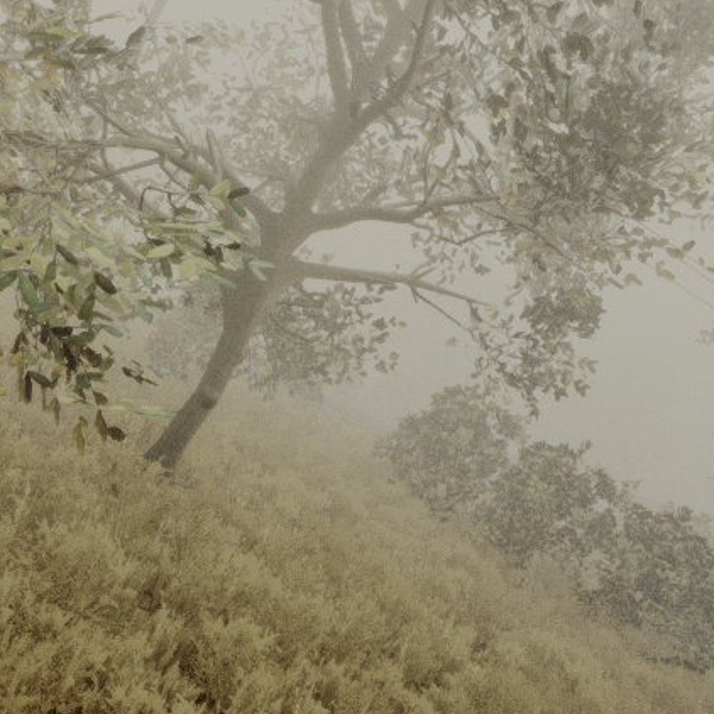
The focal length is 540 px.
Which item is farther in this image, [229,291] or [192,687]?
[229,291]

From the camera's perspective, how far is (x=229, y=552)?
583 cm

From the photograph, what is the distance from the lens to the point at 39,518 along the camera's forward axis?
513cm

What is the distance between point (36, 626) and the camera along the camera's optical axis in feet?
14.5

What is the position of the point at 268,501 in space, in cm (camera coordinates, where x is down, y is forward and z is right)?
(227, 902, -134)

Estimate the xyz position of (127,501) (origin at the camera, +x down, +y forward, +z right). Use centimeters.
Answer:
(162, 665, -256)

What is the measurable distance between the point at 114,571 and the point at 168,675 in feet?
2.97

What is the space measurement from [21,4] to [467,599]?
28.8 ft

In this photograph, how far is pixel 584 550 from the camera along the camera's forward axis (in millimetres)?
11102

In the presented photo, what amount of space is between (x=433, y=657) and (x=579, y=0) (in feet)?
31.8

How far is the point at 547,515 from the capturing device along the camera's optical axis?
12.0 m

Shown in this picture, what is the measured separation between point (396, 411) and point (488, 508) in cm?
2848

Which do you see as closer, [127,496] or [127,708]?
[127,708]

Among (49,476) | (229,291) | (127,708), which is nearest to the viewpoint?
(127,708)

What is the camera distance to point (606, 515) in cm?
1249

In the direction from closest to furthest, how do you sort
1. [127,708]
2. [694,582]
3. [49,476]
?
[127,708]
[49,476]
[694,582]

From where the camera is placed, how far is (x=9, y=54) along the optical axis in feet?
11.5

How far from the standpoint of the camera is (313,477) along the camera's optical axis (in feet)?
35.5

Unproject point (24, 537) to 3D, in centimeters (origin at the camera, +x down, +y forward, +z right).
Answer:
(151, 508, -278)

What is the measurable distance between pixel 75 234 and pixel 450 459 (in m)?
11.3

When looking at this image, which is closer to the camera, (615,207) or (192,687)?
(192,687)
